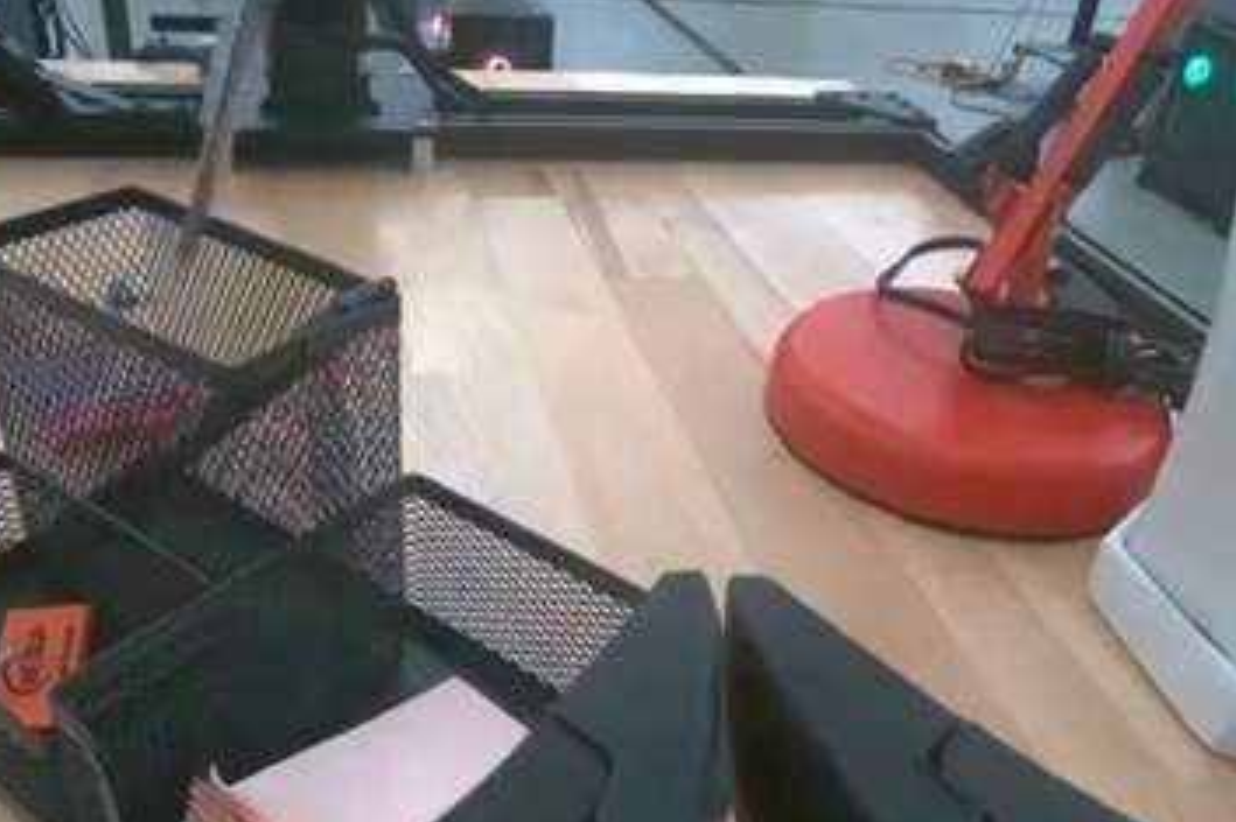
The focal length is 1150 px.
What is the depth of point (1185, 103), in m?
3.341
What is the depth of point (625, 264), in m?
0.545
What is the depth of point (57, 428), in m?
0.283
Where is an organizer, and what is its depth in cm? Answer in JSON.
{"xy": [418, 596], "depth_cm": 30.2}
